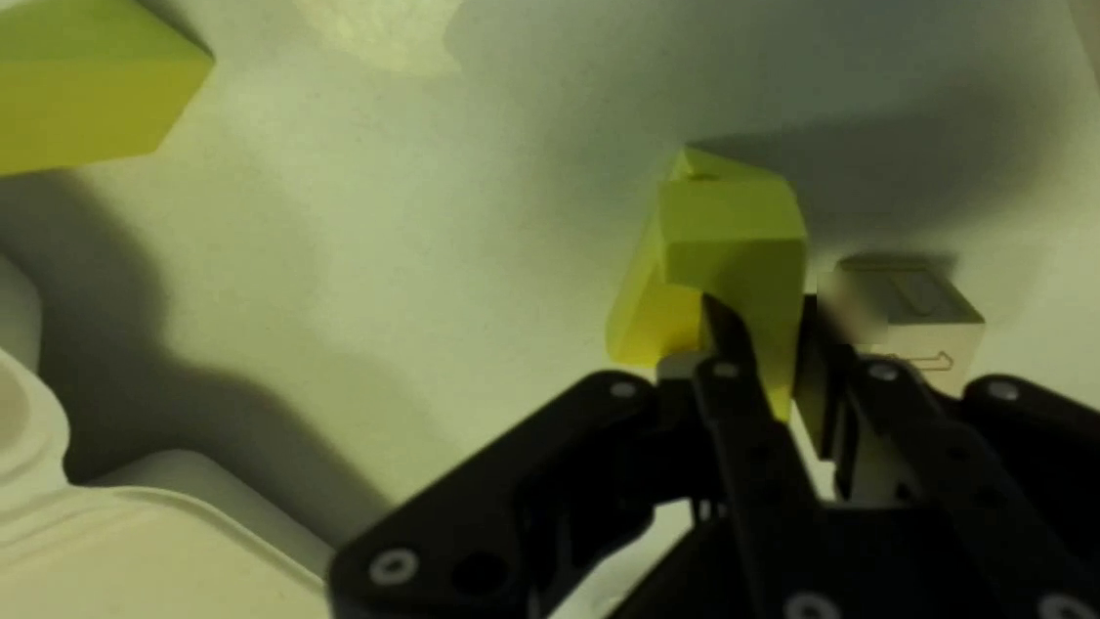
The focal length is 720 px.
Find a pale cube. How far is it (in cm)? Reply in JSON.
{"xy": [933, 344], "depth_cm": 18.4}
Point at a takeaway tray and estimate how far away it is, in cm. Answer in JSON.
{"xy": [165, 560], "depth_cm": 23.1}
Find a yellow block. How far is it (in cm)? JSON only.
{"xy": [733, 243], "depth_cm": 14.8}
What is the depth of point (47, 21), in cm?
12.6
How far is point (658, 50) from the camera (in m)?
0.17
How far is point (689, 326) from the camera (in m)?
0.17
